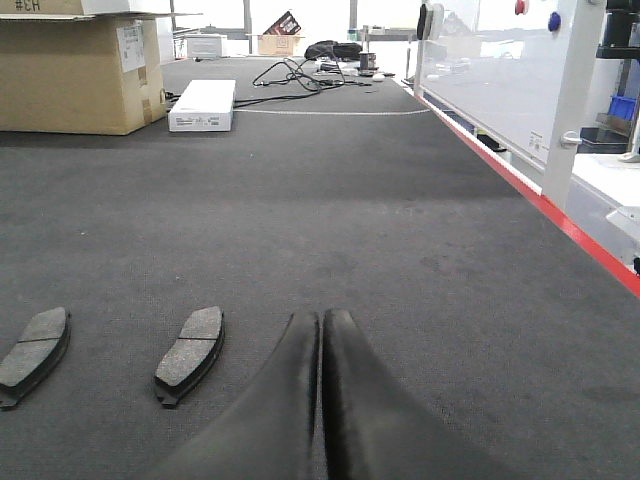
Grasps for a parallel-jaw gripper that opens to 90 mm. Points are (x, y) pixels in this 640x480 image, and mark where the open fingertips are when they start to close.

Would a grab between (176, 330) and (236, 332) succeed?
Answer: Yes

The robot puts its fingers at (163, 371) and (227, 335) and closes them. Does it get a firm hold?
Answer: No

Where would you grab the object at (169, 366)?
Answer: [[164, 349], [231, 355]]

